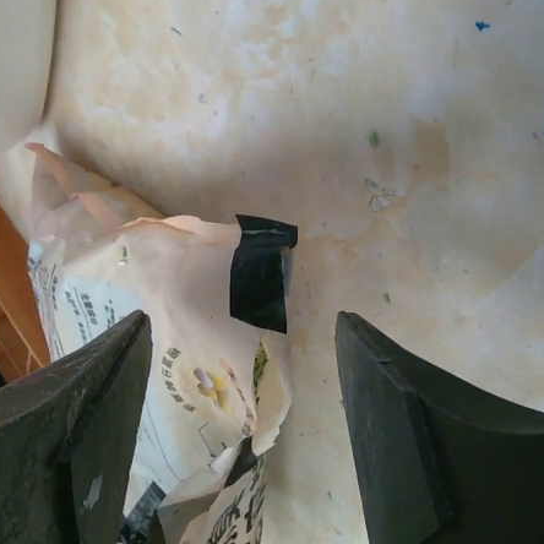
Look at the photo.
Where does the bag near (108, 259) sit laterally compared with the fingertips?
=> left by 6.1cm
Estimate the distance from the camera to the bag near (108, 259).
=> 20.4cm
